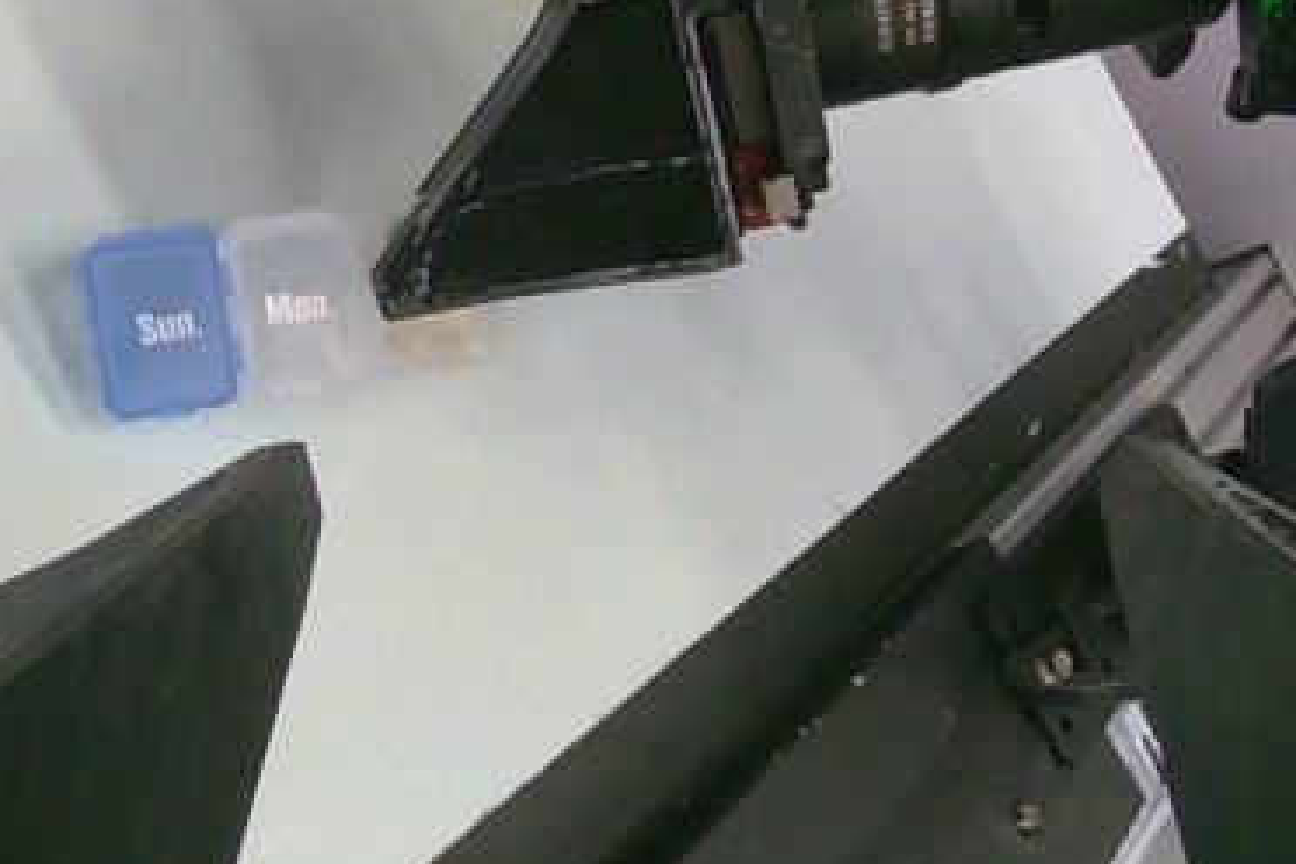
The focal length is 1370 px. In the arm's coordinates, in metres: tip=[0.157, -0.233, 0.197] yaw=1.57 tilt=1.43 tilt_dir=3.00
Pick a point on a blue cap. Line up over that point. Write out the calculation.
Blue cap: at (158, 283)
Going straight down, the gripper lands at: (79, 702)
Error right in the image ~ -0.008 m (measured in the arm's xy plane; from this camera angle, the point appears right of the landing spot)
Error up in the image ~ 0.085 m
Image right, in the arm's axes = (cos(yaw), sin(yaw)) = (cos(1.57), sin(1.57)) = (0.001, 1.000)
Image up, in the arm's axes = (-sin(yaw), cos(yaw)) = (-1.000, 0.001)
Move = error right * image right + error up * image up = -0.008 * (0.001, 1.000) + 0.085 * (-1.000, 0.001) = (-0.085, -0.008) m
New position = tip + move = (0.157, -0.233) + (-0.085, -0.008) = (0.072, -0.241) m
Length of the move = sqrt((-0.085)**2 + (-0.008)**2) = 0.085 m
Lined up before moving (within 0.02 m)? 0.085 >= 0.02, so no
